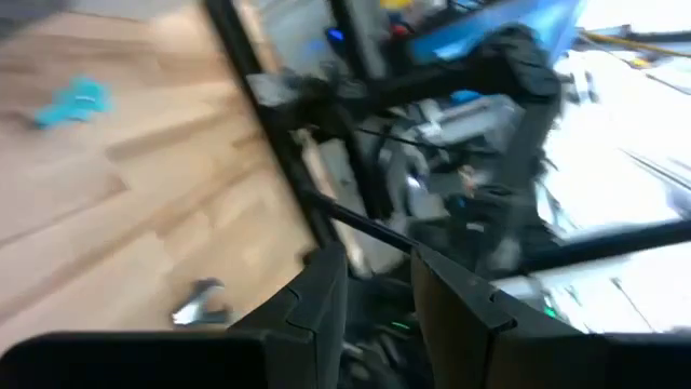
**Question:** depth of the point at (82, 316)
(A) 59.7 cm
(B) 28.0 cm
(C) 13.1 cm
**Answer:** (B)

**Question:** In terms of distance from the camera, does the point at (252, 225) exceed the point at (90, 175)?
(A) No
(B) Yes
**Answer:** (B)

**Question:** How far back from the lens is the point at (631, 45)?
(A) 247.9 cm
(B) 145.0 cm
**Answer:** (A)

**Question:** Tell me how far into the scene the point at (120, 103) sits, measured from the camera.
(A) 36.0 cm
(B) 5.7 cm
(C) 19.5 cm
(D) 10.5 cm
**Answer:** (A)

